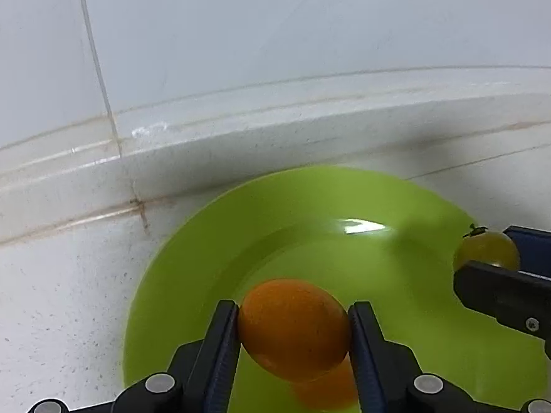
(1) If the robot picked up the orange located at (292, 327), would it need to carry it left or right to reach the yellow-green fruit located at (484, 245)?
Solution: Right.
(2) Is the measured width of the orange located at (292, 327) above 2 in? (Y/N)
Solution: N.
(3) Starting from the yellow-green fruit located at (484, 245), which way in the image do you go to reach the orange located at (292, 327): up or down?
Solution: Down.
